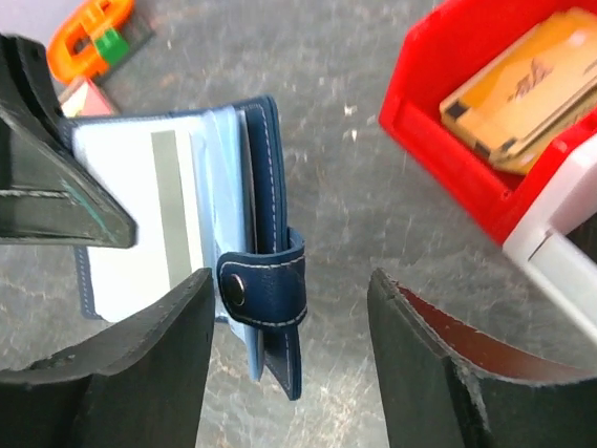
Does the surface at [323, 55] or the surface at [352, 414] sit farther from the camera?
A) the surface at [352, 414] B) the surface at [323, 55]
B
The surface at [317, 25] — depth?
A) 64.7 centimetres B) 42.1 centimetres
B
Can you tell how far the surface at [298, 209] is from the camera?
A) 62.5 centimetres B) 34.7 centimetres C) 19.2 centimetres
B
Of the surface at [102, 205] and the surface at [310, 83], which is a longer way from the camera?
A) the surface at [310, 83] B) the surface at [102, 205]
A
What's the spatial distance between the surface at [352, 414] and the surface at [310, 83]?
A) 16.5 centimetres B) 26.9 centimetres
B
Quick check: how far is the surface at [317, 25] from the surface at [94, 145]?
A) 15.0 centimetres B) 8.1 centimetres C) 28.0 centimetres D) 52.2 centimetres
C
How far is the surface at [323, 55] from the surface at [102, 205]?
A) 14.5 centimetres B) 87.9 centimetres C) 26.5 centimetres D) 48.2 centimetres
C
